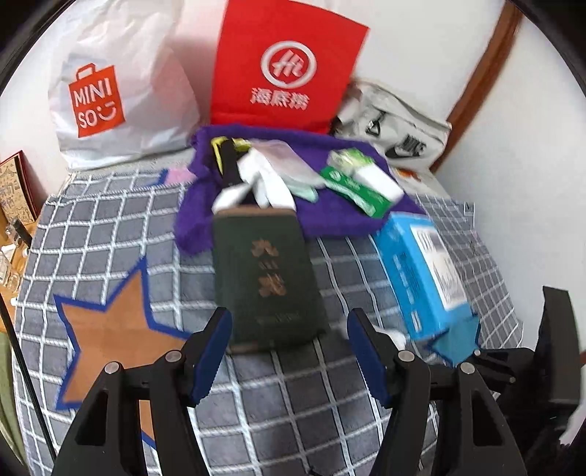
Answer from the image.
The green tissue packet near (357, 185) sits 0.33 m from the camera.
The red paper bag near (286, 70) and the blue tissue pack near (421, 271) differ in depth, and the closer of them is the blue tissue pack.
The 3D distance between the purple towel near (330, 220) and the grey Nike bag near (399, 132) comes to 0.32 m.
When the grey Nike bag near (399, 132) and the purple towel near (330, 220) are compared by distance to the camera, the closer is the purple towel.
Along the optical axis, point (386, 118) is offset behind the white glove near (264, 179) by 0.14 m.
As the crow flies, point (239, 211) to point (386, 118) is 0.39 m.
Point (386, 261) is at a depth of 0.28 m.
